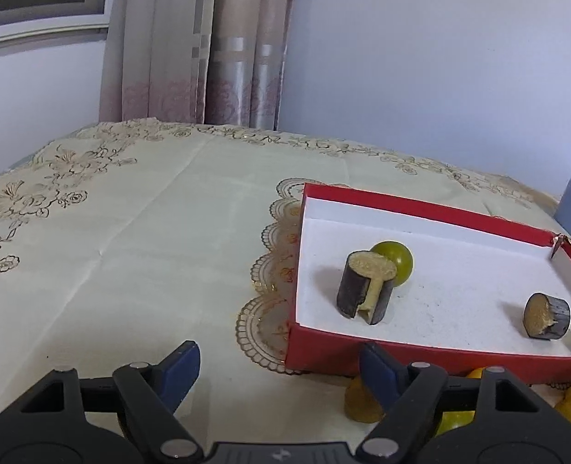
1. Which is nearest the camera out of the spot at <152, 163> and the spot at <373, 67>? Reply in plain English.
That would be the spot at <152, 163>.
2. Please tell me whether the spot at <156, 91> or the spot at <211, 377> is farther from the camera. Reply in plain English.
I think the spot at <156, 91>.
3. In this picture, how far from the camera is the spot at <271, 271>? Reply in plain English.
I'd estimate 25.2 cm.
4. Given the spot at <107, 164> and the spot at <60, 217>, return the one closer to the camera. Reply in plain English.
Should be the spot at <60, 217>.
